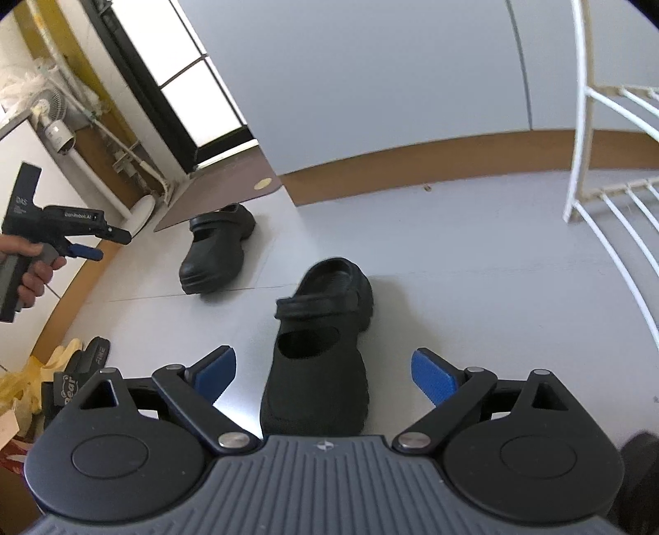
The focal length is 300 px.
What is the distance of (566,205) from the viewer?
341mm

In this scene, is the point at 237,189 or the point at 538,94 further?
the point at 237,189

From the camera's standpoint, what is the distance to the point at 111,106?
971 mm

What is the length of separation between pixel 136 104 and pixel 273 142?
39.41 inches

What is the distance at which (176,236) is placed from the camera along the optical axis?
86.4 centimetres

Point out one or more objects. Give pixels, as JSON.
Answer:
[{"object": "white rack", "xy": [580, 130]}]

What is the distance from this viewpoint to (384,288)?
419 millimetres

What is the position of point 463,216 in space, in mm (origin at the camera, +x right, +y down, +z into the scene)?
(222, -100, 448)

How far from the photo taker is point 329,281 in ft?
1.30

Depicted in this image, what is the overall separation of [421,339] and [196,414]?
0.32m

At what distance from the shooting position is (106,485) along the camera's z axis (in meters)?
0.03

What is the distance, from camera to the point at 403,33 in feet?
1.07

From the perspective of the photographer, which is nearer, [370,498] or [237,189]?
[370,498]

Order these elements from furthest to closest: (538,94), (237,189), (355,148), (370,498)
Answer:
(237,189)
(355,148)
(538,94)
(370,498)

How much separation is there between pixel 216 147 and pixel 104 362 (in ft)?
3.10

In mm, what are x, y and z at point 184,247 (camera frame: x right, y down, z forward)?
(-393, -87, 780)

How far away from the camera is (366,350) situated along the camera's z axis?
36.5cm
